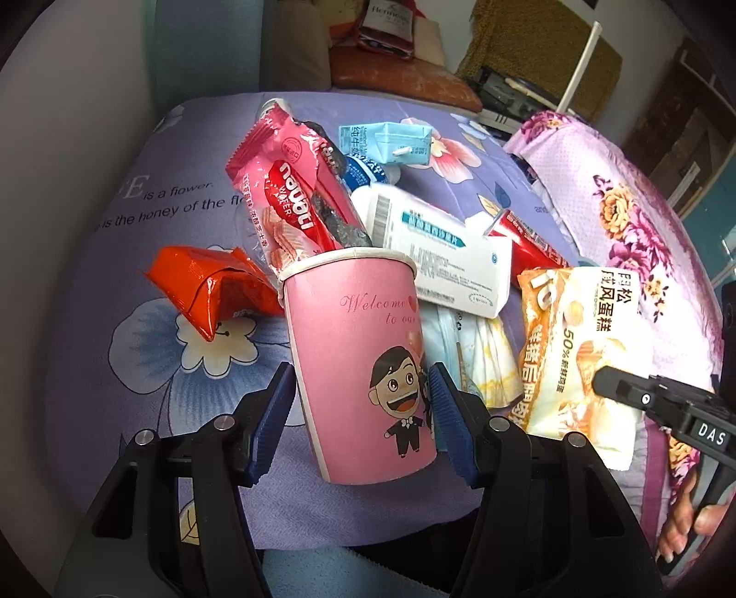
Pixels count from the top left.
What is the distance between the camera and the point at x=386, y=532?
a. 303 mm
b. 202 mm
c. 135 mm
c.
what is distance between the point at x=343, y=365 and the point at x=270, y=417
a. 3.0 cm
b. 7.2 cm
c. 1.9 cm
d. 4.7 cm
a.
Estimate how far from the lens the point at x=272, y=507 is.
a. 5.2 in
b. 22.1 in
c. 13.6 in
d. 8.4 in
a.
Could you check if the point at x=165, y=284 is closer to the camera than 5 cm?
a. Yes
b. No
b.
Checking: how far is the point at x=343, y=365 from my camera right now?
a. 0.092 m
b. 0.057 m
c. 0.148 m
a.
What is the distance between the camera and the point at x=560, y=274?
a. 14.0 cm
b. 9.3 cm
a.
